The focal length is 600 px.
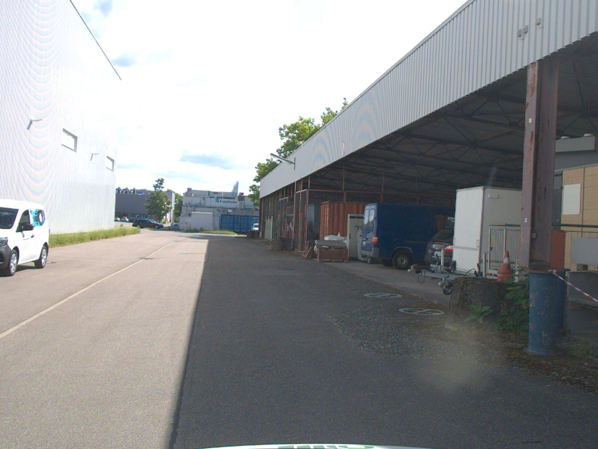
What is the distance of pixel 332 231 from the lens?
29.1 m

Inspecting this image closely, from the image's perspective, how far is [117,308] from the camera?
10.7 m

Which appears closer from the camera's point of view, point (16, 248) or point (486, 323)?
point (486, 323)

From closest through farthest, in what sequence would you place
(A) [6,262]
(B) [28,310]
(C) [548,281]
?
(C) [548,281] → (B) [28,310] → (A) [6,262]

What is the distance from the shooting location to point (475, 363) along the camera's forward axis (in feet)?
22.7

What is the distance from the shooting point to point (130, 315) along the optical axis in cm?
990

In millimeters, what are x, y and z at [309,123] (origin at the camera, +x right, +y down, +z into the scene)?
(1207, -11214, 70426)

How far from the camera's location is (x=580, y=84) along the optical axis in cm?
1518

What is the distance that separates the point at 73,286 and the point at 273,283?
4.81 m

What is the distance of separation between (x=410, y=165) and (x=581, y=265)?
24.0 m

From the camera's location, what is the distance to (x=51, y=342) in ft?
25.5

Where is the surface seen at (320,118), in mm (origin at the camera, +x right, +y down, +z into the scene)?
(2522, -11672, 69472)

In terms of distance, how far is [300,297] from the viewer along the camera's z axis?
500 inches

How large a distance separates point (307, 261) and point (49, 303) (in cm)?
1463

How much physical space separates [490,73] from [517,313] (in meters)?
4.21

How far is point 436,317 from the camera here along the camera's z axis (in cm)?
1019

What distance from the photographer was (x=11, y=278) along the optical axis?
14446mm

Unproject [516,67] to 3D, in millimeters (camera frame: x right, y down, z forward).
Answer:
(3478, -2383, 9656)

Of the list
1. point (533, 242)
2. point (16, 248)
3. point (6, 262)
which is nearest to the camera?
point (533, 242)

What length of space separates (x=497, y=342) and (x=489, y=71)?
4.88 m

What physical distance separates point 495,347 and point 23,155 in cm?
2833

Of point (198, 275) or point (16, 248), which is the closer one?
point (16, 248)

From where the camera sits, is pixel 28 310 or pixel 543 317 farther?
pixel 28 310
